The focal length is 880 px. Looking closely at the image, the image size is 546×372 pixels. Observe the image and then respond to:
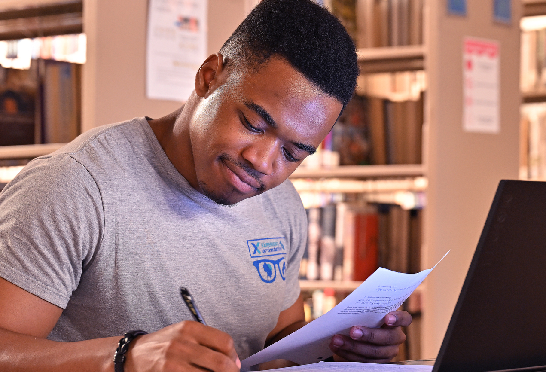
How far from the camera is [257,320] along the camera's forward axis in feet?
4.82

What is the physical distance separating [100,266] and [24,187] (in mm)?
162

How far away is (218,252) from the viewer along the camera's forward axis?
1.42 m

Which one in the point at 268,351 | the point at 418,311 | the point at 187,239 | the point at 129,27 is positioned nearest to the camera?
the point at 268,351

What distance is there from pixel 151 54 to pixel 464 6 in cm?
125

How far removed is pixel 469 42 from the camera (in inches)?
126

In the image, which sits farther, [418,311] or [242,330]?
[418,311]

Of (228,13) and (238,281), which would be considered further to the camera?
(228,13)

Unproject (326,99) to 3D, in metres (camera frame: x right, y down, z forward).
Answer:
(0.08, -0.13, 1.30)

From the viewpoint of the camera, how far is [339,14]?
3.32m

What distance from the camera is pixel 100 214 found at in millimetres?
1276

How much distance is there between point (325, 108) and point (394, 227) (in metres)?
2.06

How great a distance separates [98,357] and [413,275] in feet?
1.30

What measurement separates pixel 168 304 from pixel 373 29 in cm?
229

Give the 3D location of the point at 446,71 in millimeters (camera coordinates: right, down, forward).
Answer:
(614, -406, 3118)

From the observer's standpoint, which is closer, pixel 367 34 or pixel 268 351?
pixel 268 351

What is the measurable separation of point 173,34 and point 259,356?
1.62 metres

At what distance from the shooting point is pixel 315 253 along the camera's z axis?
3.32 meters

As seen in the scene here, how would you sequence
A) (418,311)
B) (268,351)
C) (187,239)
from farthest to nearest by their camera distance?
(418,311) > (187,239) > (268,351)

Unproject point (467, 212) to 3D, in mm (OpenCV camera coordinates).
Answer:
(700, 96, 3166)

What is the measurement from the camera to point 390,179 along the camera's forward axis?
3577 mm

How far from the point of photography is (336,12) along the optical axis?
3310mm

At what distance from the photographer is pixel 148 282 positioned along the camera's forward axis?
1.33 m
